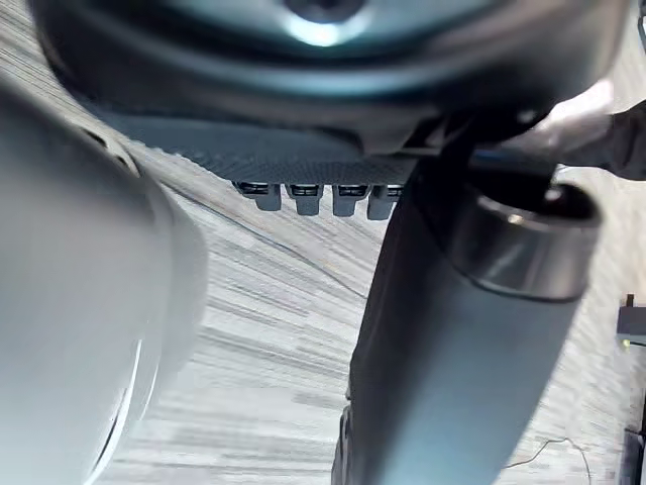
From where the picture was taken, the surface at (374, 295) is about 2.7 in away.
The distance separating the surface at (242, 229) and the surface at (374, 295) is roughly 23.7 in.
Between the surface at (473, 387) and the surface at (291, 352), the one that lies farther from the camera is the surface at (291, 352).
Of the surface at (242, 229) and the surface at (154, 87), nearest the camera position is the surface at (154, 87).
A straight line from the surface at (291, 352) to the surface at (185, 440) would be 10.2 in long.
The z-distance from the camera to the surface at (185, 440) is 22.7 in.
